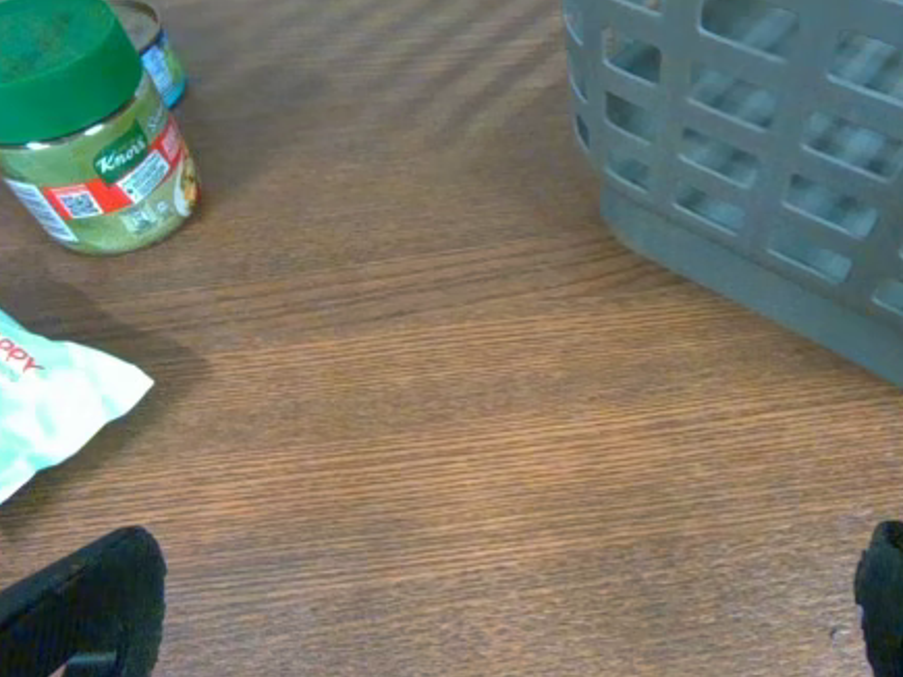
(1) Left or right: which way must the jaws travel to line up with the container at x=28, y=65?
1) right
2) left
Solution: 2
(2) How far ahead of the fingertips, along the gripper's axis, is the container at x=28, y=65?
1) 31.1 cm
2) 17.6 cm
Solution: 2
